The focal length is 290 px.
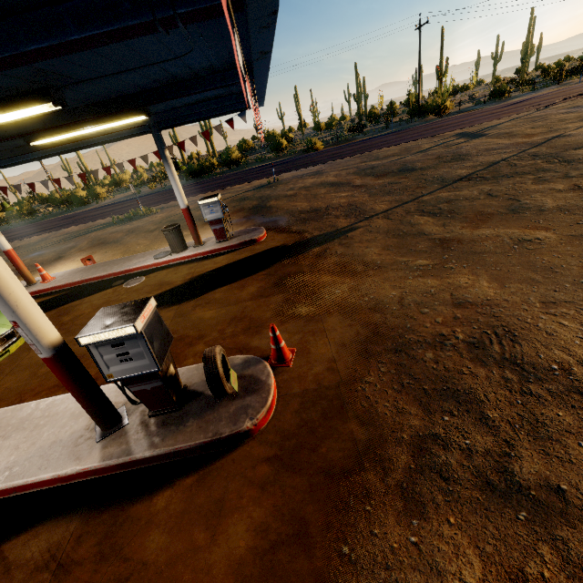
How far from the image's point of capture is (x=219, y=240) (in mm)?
10297

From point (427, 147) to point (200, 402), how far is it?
1833 centimetres

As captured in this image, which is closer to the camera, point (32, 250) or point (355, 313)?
point (355, 313)

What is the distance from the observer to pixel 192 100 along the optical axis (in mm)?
7750

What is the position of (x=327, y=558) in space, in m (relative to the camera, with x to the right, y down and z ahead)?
(0.31, 2.31, 2.52)

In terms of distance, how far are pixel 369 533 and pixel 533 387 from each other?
2.54 metres

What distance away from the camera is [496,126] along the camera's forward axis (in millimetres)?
17375

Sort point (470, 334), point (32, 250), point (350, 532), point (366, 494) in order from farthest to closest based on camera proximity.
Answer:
1. point (32, 250)
2. point (470, 334)
3. point (366, 494)
4. point (350, 532)

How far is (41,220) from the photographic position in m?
28.5

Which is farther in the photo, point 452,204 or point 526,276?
point 452,204

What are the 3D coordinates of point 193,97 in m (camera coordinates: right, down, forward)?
(-2.47, -4.88, 7.35)

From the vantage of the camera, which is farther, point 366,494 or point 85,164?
point 85,164

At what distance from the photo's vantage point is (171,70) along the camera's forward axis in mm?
4418

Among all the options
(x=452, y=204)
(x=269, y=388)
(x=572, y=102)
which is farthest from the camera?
(x=572, y=102)

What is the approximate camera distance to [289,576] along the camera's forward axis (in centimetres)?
247

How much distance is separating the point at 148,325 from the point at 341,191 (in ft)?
38.0

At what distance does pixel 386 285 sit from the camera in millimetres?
6051

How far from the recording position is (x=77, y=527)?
317 cm

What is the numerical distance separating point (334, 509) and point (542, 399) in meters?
2.64

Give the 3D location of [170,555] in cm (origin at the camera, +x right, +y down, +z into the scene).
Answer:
(-115, 251, 278)

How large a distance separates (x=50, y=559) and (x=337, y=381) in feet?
11.9

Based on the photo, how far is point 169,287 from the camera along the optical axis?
27.2ft

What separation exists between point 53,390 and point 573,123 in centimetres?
2205
